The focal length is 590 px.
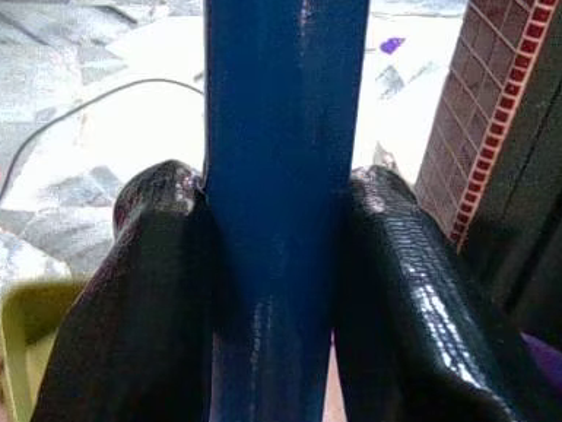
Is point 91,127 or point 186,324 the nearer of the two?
point 186,324

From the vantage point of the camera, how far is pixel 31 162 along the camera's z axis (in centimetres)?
125.6

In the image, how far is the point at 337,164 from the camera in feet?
0.26

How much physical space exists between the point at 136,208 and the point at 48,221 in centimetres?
114.7

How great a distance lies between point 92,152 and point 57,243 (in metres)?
0.27

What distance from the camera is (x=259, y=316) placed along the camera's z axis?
86mm

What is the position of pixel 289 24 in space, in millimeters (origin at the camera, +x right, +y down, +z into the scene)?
(1, -22, 68)

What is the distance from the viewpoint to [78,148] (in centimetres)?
130.4

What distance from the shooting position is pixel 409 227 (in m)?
0.08

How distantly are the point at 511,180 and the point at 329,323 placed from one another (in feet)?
2.65

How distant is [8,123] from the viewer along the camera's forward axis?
134.9cm

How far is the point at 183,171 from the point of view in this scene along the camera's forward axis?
0.276ft

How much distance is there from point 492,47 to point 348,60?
30.76 inches

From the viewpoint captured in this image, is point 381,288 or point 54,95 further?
point 54,95

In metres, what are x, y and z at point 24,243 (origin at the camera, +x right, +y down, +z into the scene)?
(-0.487, 0.063, 1.092)

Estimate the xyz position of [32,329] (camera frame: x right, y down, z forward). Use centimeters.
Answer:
(-29.8, 14.3, 70.0)

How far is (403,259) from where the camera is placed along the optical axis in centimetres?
7.2

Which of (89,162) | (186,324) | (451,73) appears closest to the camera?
(186,324)

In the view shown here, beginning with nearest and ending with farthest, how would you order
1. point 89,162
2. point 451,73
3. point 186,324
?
point 186,324 → point 451,73 → point 89,162

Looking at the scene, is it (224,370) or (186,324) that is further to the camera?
(224,370)

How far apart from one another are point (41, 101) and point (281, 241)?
149.4 cm

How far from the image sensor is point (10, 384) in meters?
0.63
